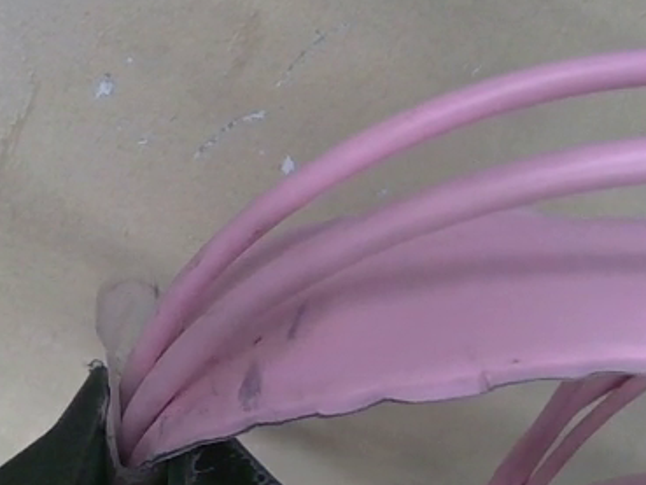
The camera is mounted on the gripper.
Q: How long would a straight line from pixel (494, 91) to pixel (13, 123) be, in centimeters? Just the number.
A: 18.7
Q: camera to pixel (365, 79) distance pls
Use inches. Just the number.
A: 11.2
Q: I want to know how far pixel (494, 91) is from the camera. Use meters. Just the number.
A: 0.109
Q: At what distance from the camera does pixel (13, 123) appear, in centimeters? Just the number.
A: 24.4
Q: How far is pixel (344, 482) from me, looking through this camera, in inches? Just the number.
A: 11.8
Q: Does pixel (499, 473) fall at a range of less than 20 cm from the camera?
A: No.
